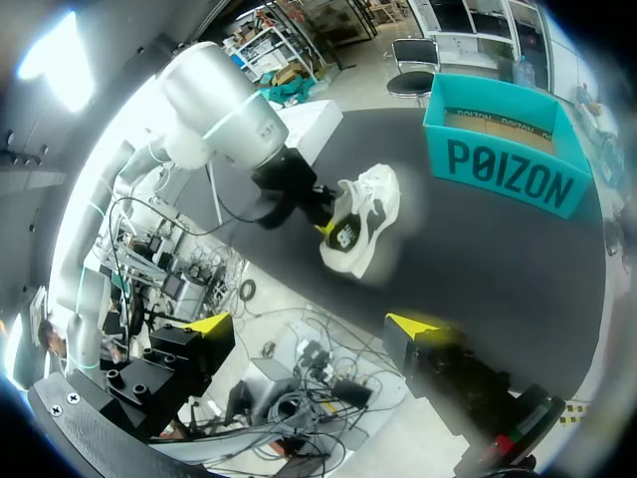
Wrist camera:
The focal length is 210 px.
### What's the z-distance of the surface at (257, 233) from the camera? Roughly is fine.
28 inches

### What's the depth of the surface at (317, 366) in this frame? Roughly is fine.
40 inches

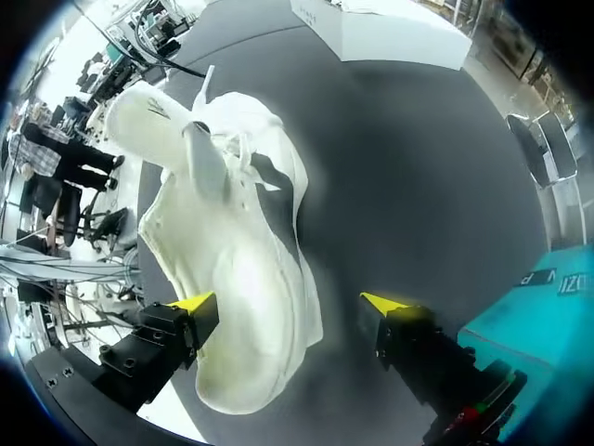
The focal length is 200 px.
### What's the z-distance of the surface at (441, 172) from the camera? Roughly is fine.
7 inches

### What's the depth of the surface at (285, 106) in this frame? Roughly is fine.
9 inches

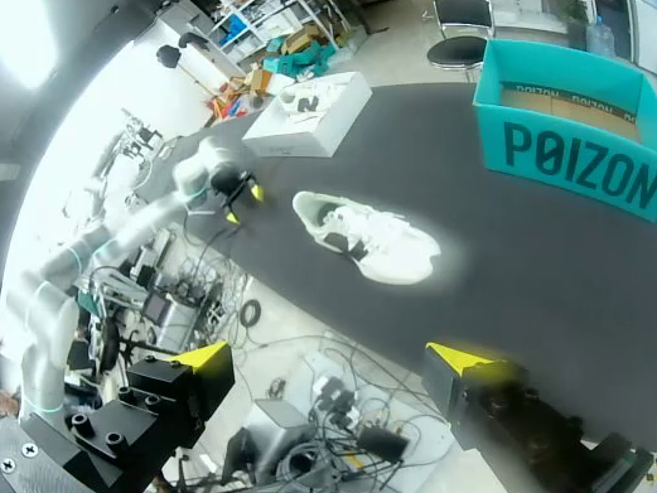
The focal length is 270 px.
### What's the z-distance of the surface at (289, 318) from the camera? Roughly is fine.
60 inches

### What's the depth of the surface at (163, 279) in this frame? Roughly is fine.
85 inches

